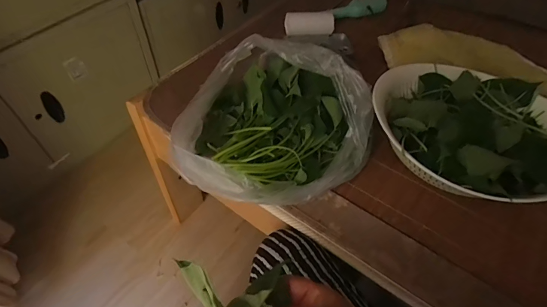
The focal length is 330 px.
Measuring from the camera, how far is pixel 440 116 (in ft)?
1.45

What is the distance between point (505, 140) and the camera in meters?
0.43

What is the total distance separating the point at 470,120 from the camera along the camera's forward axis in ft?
1.52

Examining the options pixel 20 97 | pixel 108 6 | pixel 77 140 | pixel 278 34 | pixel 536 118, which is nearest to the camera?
pixel 536 118

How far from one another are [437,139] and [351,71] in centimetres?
14.3

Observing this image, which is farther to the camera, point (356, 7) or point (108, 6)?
point (108, 6)

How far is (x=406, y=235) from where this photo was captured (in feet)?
1.48

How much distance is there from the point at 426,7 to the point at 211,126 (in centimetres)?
65.5

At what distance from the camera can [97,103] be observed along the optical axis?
1.08m

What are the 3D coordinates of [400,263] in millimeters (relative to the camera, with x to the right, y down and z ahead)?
(162, 141, 425)

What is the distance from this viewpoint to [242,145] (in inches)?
19.07

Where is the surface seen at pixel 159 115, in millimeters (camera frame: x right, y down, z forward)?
(-193, -64, 564)

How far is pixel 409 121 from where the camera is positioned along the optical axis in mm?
447

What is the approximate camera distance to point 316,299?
29.6cm

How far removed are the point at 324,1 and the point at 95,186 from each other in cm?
88.5

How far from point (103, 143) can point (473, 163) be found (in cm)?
109.8

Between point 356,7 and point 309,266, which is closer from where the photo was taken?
point 309,266

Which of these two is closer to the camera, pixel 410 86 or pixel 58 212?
pixel 410 86

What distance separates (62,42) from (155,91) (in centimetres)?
53.7

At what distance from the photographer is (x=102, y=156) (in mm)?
1140

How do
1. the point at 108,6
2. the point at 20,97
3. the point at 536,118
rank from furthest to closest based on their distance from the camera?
the point at 108,6
the point at 20,97
the point at 536,118

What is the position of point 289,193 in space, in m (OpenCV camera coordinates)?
(0.022, 0.055, 0.462)

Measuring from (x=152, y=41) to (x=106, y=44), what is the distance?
0.472ft
